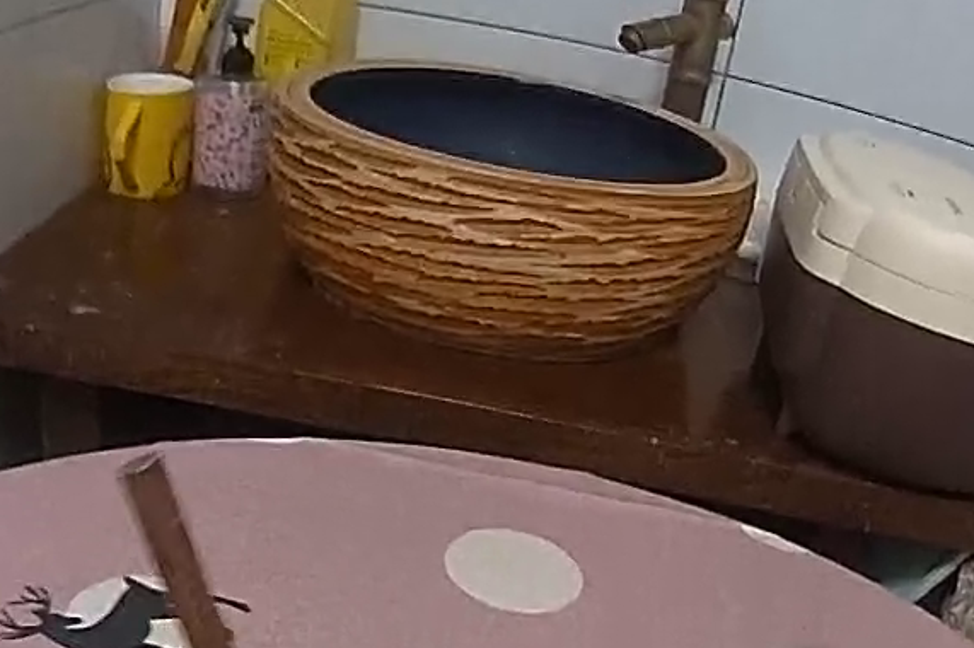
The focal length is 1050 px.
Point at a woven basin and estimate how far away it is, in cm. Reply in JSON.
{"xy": [473, 208], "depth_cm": 65.0}
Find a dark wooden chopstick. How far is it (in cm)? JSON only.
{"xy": [150, 493], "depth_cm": 16.0}
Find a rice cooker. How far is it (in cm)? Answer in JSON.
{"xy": [927, 347], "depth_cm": 59.1}
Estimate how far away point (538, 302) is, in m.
0.689
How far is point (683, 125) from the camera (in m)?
0.869
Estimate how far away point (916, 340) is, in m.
0.593
